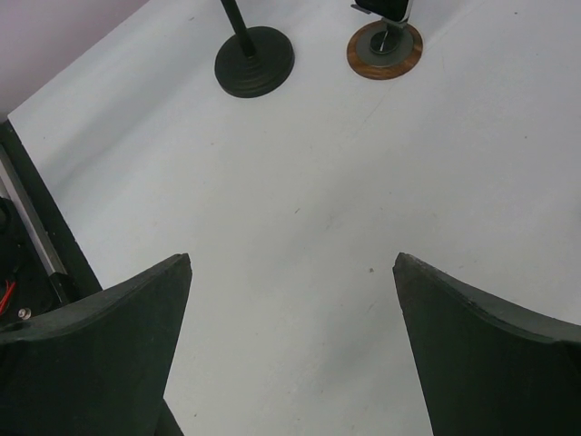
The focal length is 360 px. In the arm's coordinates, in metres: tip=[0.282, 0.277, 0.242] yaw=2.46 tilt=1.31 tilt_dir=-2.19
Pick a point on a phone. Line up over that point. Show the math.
Phone: at (394, 14)
Where the gripper would land: (343, 327)
Error right in the picture ≈ 0.081 m
Error up in the picture ≈ 0.307 m
Picture right, in the arm's axes = (cos(yaw), sin(yaw)) = (cos(2.46), sin(2.46)) = (-0.777, 0.630)
Picture up, in the arm's axes = (-sin(yaw), cos(yaw)) = (-0.630, -0.777)
Move = error right * picture right + error up * picture up = 0.081 * (-0.777, 0.630) + 0.307 * (-0.630, -0.777) = (-0.256, -0.188) m
New position = tip + move = (0.282, 0.277) + (-0.256, -0.188) = (0.026, 0.089) m
Length of the move = sqrt((-0.256)^2 + (-0.188)^2) = 0.318 m
Lined up to begin with (within 0.02 m)? 0.318 >= 0.02, so no
